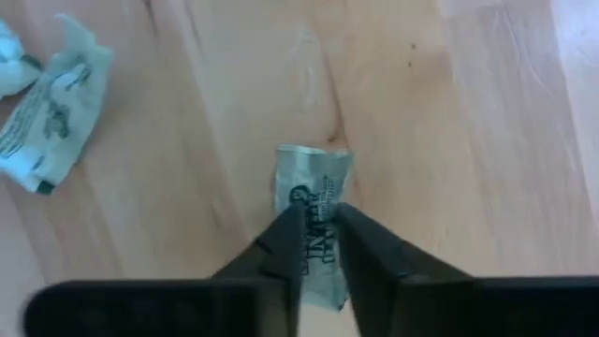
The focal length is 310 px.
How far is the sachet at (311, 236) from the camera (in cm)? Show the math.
Real size ≈ 5.2 cm
Edge pixels: (310, 303), (313, 148)
Apparent size = √((313 - 310)² + (303 - 148)²) = 155 px
Depth = focal length · real size / apparent size = 310 · 5.2 / 155 = 10.4 cm
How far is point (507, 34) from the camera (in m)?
0.108
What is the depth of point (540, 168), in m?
0.113
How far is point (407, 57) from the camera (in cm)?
10.5
